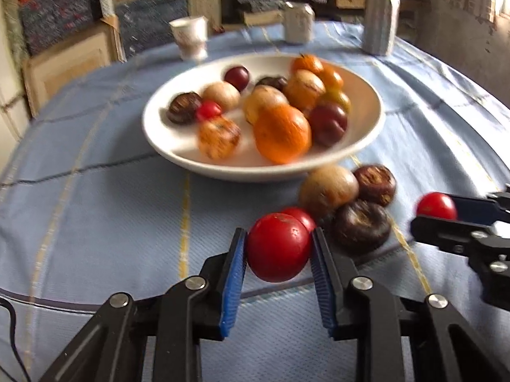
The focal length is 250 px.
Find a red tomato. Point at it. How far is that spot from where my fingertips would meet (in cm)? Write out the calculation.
Where the fingertips would meet: at (277, 239), depth ≈ 13.1 cm
Red tomato: at (277, 246), depth ≈ 10.6 cm
Forward = object depth − fingertip depth = 10.6 − 13.1 = -2.5 cm
Right of the fingertips ≈ 0.0 cm
Down from the fingertips ≈ -0.3 cm
Total distance = √(forward² + right² + down²) = √((-2.5)² + 0.0² + (-0.3)²) = 2.5 cm
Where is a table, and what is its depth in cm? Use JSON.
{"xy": [96, 211], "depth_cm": 19.4}
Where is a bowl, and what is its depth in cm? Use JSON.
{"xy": [368, 133], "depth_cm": 21.0}
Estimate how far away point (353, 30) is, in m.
0.581
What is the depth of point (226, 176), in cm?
18.0
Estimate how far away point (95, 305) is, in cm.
13.2
